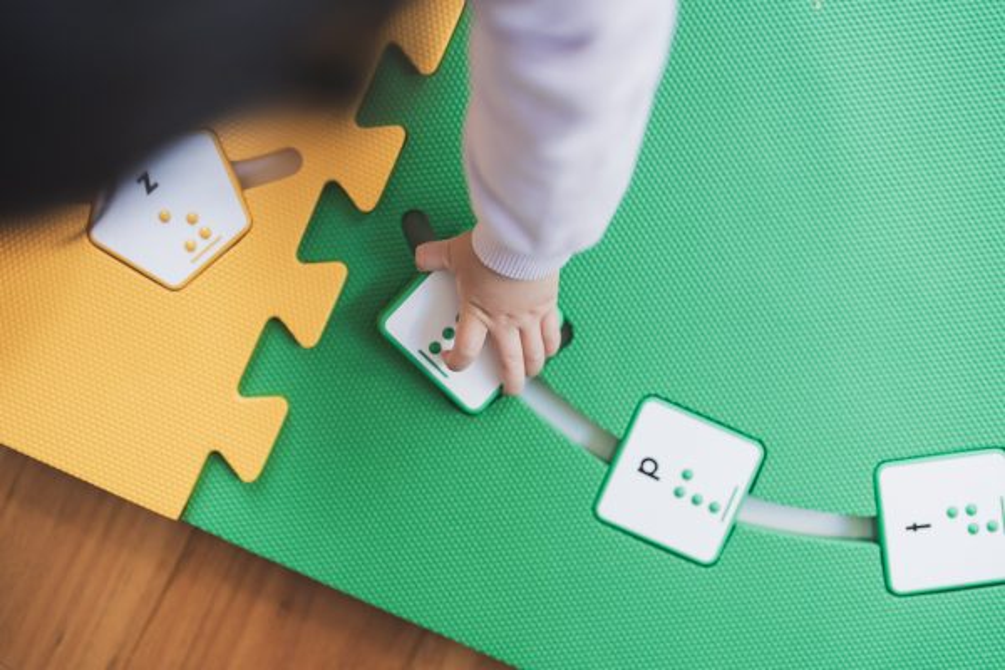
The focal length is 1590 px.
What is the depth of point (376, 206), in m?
1.08
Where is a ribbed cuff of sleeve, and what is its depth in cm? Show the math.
Location: (513, 258)
Edges: (471, 240), (555, 272)
Size in pixels = √((555 - 471)² + (272 - 240)²) = 90 px
True size ≈ 5.2 cm
Depth = focal length × true size / size in pixels = 1590 × 5.2 / 90 = 91.9 cm
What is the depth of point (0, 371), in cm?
107.6
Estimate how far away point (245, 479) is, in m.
1.09
